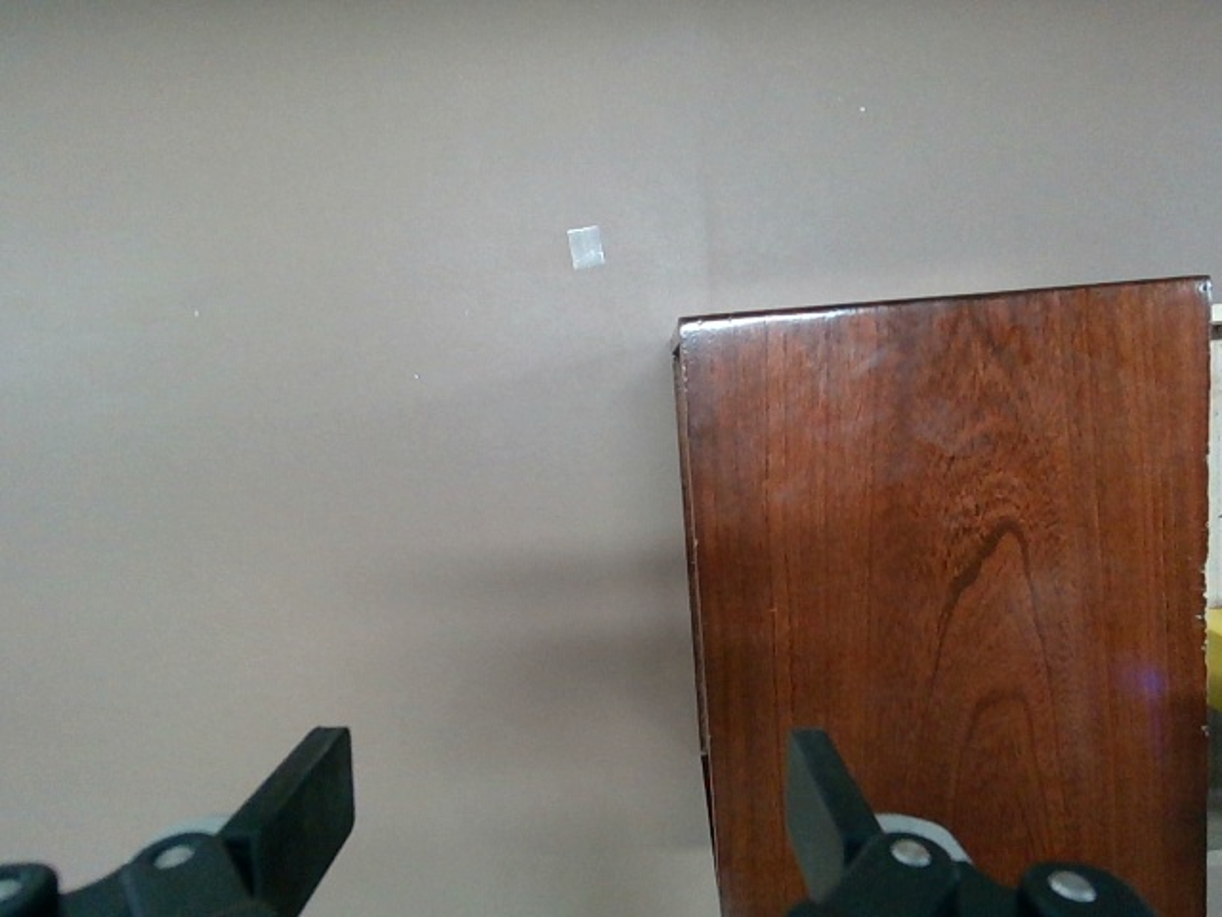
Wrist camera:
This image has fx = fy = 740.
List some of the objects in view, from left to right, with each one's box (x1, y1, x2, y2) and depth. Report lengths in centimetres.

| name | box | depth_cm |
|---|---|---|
| clear tape piece | [567, 225, 605, 269] | 56.2 |
| brown wooden box | [676, 277, 1209, 917] | 36.9 |

